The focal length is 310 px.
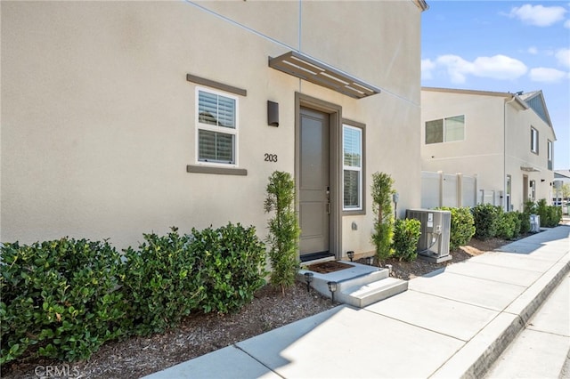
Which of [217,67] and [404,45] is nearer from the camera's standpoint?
[217,67]

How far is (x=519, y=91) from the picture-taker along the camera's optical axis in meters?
19.0

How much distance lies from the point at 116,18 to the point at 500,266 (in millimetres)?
8470

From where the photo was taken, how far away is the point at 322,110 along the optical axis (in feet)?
19.7

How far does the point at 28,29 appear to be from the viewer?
296cm

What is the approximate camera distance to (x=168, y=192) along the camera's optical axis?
384cm

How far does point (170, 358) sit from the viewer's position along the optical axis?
9.26 ft

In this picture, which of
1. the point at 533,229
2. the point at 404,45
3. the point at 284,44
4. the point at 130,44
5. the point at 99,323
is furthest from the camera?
the point at 533,229

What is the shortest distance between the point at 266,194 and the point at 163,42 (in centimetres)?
249

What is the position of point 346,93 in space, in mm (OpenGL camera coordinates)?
(1244, 1923, -6188)

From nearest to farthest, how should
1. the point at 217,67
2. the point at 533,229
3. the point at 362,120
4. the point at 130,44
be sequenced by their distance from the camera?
the point at 130,44
the point at 217,67
the point at 362,120
the point at 533,229

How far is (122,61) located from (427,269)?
656 cm

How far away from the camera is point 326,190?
19.8ft

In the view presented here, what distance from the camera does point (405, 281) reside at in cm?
518

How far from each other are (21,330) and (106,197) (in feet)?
4.73

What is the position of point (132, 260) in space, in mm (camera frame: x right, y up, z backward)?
(-1463, -678, -2949)

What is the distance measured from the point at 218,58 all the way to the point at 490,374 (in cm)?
488

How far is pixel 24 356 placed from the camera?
8.45 ft

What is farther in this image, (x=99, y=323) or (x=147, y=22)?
(x=147, y=22)

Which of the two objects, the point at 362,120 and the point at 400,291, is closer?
the point at 400,291

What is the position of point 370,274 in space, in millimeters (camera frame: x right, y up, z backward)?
(1397, -1383, -5008)

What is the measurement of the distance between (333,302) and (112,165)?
3.39 meters

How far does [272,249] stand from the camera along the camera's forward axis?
4.42 meters
